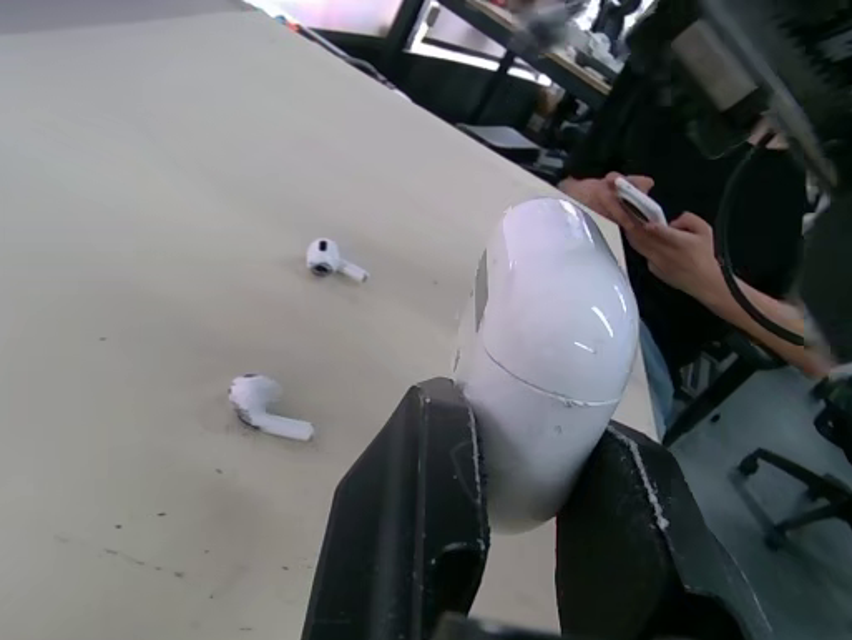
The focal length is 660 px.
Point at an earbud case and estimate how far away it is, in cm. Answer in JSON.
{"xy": [545, 356], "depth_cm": 7.5}
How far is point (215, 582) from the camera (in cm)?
17.2
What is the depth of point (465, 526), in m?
0.064
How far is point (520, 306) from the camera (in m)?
0.076
